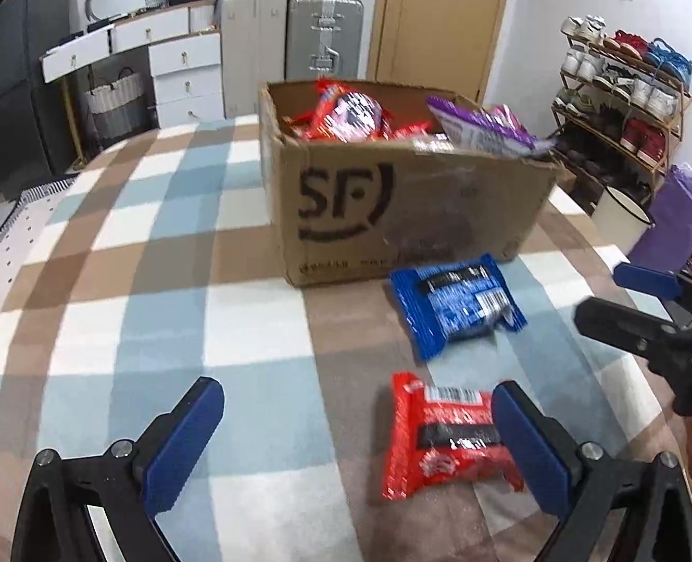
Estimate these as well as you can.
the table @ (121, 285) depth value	25.2 cm
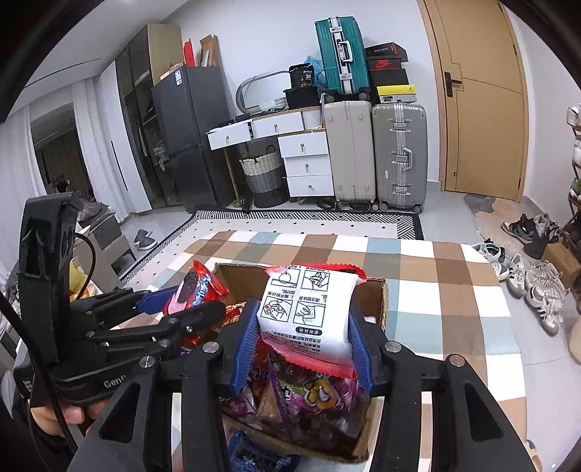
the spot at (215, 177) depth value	214.7 cm
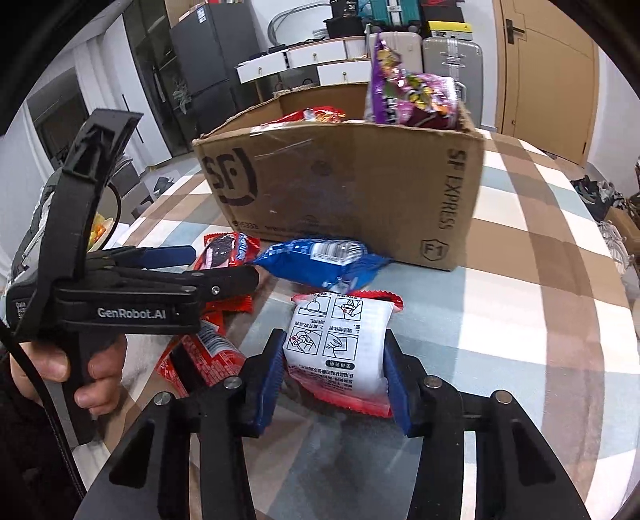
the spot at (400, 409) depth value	7.3 cm
